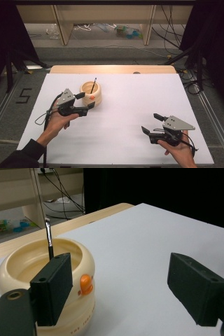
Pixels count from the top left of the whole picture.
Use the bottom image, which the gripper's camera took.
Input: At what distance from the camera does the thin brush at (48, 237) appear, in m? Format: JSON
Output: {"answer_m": 0.187}
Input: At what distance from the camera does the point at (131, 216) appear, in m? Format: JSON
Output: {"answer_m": 0.511}
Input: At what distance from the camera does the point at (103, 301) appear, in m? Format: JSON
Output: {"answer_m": 0.238}
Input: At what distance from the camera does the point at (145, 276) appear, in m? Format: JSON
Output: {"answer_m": 0.290}
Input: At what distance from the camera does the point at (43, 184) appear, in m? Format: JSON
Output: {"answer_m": 1.474}
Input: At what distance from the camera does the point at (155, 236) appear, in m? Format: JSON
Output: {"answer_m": 0.412}
